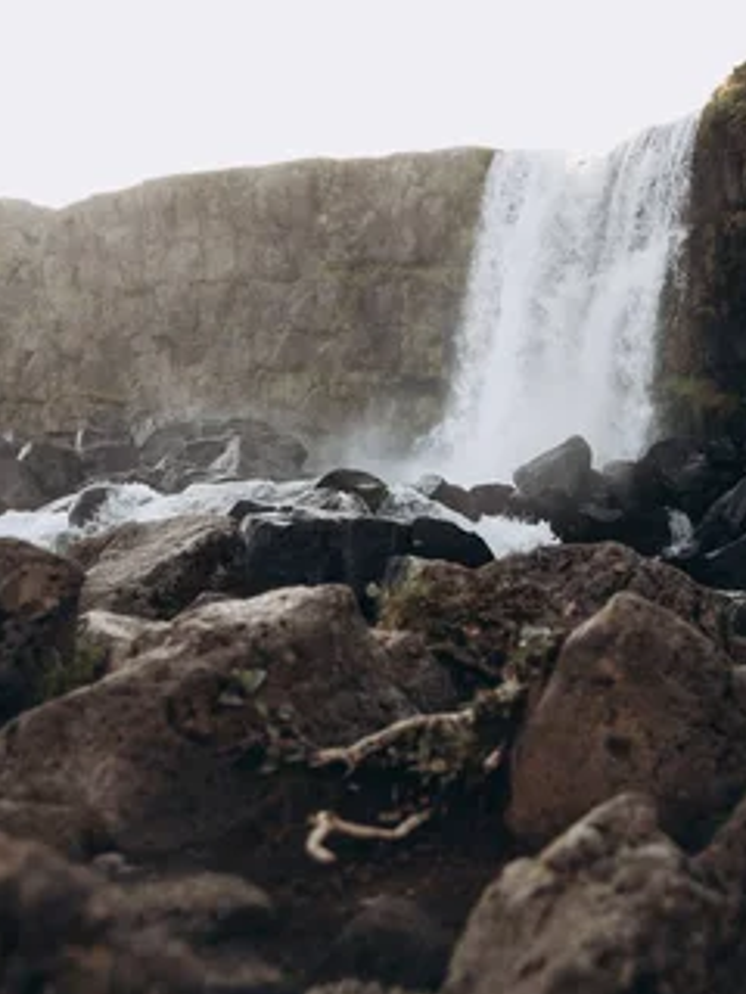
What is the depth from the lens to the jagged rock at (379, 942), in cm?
420.3
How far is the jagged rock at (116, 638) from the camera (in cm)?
533.6
